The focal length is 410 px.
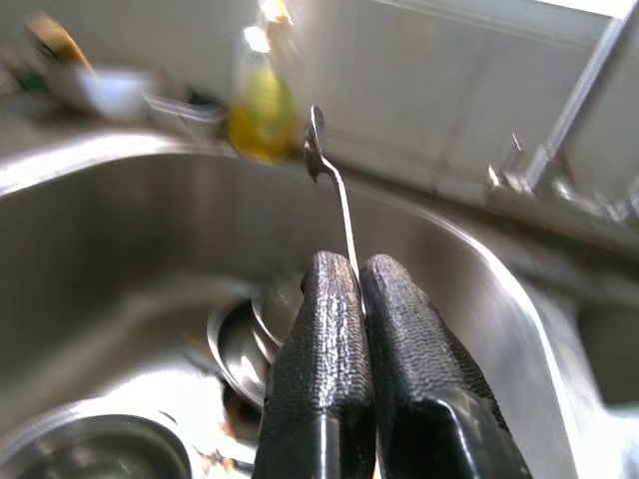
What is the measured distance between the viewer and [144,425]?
1.097ft

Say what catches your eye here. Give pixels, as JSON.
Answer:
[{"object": "spoon", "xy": [315, 155]}]

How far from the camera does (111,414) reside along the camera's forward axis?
325 mm

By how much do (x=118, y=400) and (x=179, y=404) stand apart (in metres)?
0.056

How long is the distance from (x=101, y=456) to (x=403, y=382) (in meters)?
0.339

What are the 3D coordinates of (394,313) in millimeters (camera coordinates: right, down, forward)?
(14, 14, 72)

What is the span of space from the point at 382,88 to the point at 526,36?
0.476 feet

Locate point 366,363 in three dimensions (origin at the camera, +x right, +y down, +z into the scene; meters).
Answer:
(0.008, 0.020, 0.064)

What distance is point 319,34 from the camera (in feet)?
1.456

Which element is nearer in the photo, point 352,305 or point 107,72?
point 352,305

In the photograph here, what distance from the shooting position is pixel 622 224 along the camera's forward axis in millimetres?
332

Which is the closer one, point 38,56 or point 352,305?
point 352,305

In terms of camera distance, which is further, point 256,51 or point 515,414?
point 256,51

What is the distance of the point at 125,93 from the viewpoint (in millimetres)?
453

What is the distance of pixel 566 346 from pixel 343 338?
30.0cm

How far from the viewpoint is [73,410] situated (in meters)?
0.321

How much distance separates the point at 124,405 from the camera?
368 millimetres

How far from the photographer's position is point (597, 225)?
338mm
